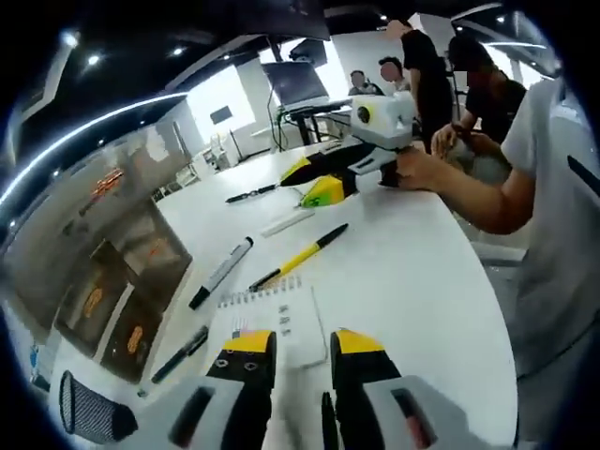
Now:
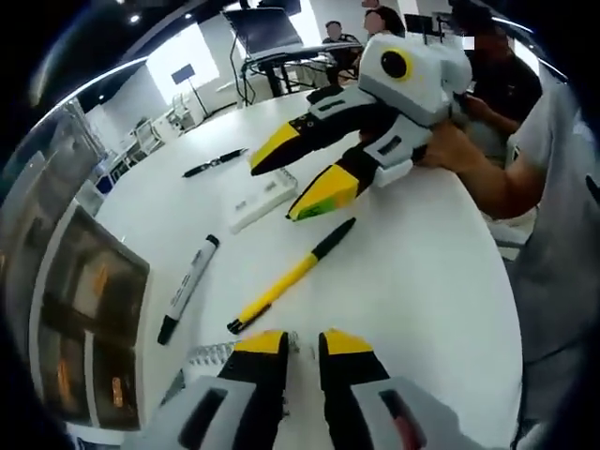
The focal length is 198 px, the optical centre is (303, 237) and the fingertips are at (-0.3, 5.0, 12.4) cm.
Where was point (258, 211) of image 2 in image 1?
[285, 223]
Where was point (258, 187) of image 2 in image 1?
[287, 209]
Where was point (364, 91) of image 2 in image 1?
[354, 136]
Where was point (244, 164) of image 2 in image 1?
[276, 193]
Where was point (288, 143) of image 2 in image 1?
[303, 168]
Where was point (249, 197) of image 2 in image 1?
[279, 215]
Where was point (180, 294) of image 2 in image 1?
[218, 272]
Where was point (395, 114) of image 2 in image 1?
[372, 148]
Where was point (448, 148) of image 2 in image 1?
[417, 167]
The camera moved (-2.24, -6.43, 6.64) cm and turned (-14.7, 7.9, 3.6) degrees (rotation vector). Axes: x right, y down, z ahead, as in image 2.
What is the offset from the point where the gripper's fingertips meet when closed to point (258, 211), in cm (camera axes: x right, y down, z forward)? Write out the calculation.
Same point in image 1: (285, 223)
Lens distortion: small
Without the rotation = (285, 223) rotated by (14.7, -7.9, -3.6) degrees = (252, 171)
Parallax in y = 171 − 211 = -40 px
Pixels from centre = 171 − 237 = -66 px
Depth = (focal length × move down − pixels from centre × move ahead) / parallax = (198 × (-6.43) − (-66) × 6.64) / (-40) = (-1273.14 − (-438.24)) / (-40) = -834.9 / (-40) = 20.9 cm
Right of the camera ≈ -4.9 cm
Down from the camera ≈ -2.8 cm
From the fingertips = (right, down, depth) − fingertips = (-4.9, -2.8, 20.9) − (-0.3, 5.0, 12.4) = (-4.6, -7.8, 8.5) cm
Between the fingers? no
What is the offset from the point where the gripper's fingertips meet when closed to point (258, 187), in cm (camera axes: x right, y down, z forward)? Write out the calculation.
Same point in image 1: (287, 209)
Lens distortion: small
Without the rotation = (287, 209) rotated by (14.7, -7.9, -3.6) degrees = (253, 155)
Parallax in y = 155 − 187 = -32 px
Pixels from centre = 155 − 237 = -82 px
Depth = (focal length × move down − pixels from centre × move ahead) / parallax = (198 × (-6.43) − (-82) × 6.64) / (-32) = (-1273.14 − (-544.48)) / (-32) = -728.66 / (-32) = 22.8 cm
Right of the camera ≈ -5.4 cm
Down from the camera ≈ -5.9 cm
From the fingertips = (right, down, depth) − fingertips = (-5.4, -5.9, 22.8) − (-0.3, 5.0, 12.4) = (-5.1, -10.9, 10.4) cm
Between the fingers? no
